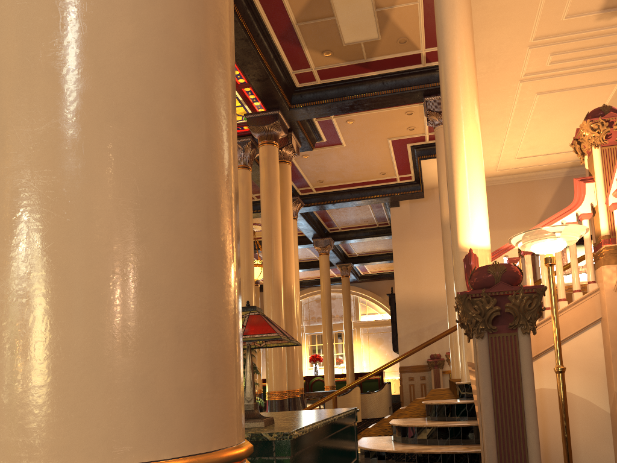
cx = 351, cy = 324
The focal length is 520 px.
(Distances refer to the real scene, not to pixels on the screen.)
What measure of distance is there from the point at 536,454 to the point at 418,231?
12.6m

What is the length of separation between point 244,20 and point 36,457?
799cm

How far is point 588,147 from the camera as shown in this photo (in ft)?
15.3

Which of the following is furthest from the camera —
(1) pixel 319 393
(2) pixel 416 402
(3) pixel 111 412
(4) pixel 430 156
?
(1) pixel 319 393

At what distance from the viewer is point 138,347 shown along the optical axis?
1.82 feet

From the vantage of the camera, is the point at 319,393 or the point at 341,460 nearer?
the point at 341,460

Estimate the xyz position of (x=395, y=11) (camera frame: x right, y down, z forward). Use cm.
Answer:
(59, -447, 747)

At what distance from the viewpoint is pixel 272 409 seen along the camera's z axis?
892cm

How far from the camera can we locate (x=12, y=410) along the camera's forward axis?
0.52 meters

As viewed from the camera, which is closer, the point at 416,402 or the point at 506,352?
the point at 506,352

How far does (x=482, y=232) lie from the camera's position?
4.71 m

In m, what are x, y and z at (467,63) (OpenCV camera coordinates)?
(1.06, -2.43, 4.88)

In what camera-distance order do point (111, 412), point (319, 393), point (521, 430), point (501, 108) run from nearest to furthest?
point (111, 412), point (521, 430), point (501, 108), point (319, 393)

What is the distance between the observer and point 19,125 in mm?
548

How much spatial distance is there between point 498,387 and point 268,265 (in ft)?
22.6

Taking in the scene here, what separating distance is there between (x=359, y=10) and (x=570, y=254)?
16.6 ft

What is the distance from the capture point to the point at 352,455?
2.54 metres

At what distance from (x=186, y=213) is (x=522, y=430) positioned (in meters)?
2.55

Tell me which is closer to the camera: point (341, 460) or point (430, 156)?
point (341, 460)

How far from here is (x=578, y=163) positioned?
1376 centimetres

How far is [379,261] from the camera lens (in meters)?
21.8

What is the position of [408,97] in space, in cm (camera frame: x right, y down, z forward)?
(98, -399, 922)

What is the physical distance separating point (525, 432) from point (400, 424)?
1557 millimetres
